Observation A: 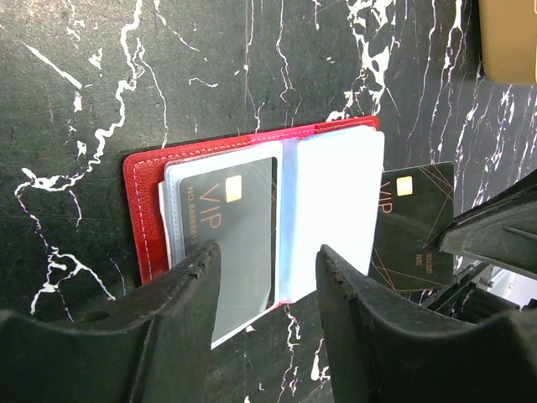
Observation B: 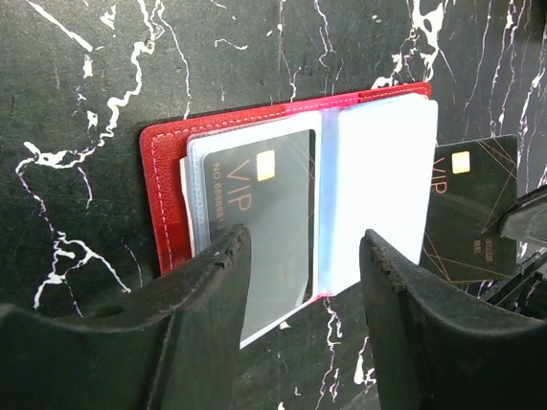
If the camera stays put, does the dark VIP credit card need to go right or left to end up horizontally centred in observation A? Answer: left
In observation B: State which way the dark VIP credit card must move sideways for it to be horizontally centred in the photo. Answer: left
